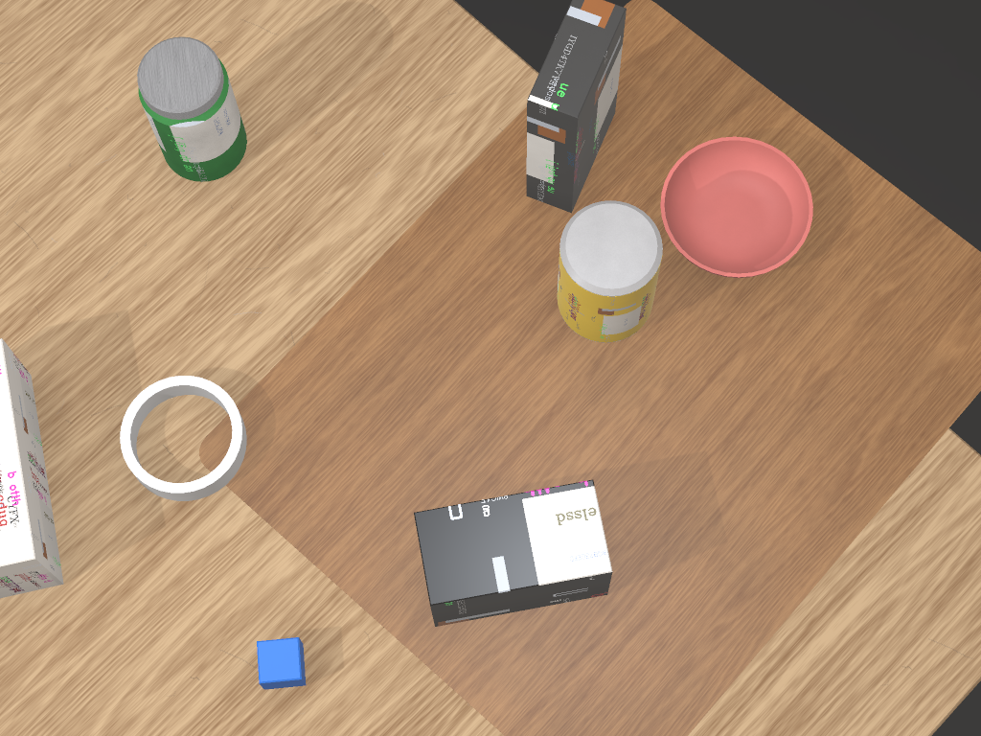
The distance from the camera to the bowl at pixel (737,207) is 1.48 metres.
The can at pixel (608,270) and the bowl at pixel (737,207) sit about 0.18 metres from each other.
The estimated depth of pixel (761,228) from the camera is 1.47 metres.
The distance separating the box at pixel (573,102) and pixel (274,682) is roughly 0.46 metres.
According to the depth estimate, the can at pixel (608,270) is 1.35 metres from the camera.
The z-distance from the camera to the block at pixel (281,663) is 1.35 metres.
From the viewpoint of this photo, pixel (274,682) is 1.35 metres away.
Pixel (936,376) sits 1.44 metres from the camera.
